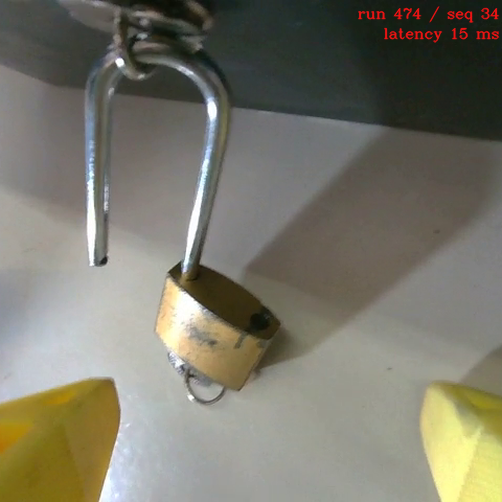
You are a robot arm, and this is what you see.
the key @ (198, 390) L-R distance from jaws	23 millimetres left.
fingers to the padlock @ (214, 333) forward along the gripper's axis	10 millimetres.
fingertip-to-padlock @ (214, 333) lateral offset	14 millimetres left.
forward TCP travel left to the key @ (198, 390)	25 millimetres.
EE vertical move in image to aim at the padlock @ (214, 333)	Up.
